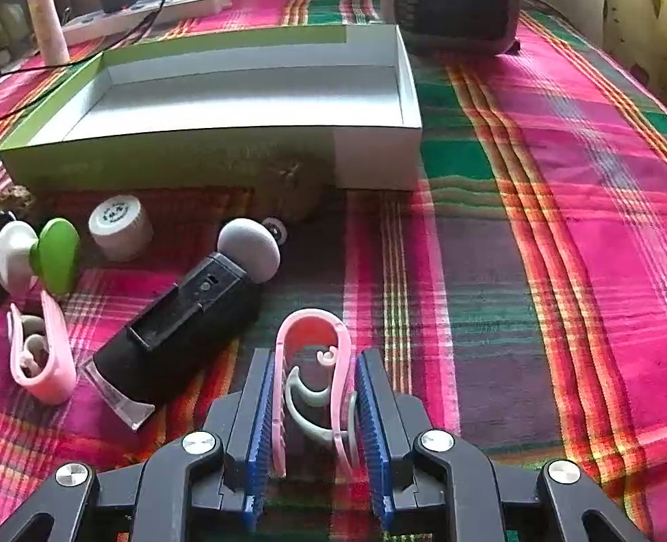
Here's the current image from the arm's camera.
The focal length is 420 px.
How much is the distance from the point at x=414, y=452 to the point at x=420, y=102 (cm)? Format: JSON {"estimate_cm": 23.1}
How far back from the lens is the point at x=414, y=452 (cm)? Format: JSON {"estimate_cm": 7.8}
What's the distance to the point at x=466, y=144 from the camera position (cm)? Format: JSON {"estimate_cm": 22.1}
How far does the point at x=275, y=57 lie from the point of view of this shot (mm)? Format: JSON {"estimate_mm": 285}
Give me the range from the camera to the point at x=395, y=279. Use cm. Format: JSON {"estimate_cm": 16.4}
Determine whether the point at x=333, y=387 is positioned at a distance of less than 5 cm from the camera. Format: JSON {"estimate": false}
